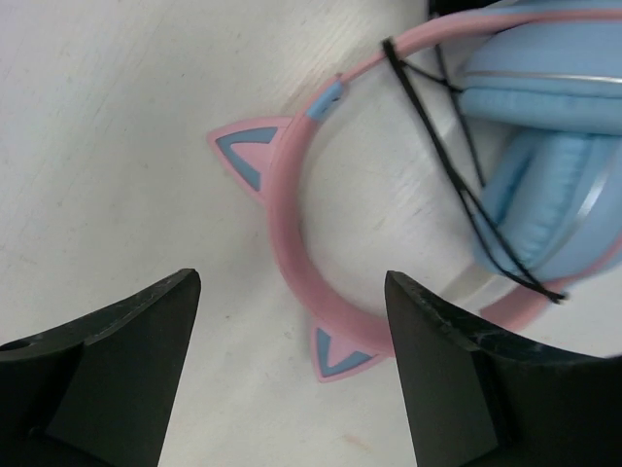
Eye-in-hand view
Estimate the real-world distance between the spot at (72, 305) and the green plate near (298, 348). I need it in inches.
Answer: I can't spot any green plate.
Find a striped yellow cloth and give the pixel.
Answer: I can't see the striped yellow cloth here.
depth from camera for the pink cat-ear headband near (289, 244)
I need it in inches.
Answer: 9.2 inches.
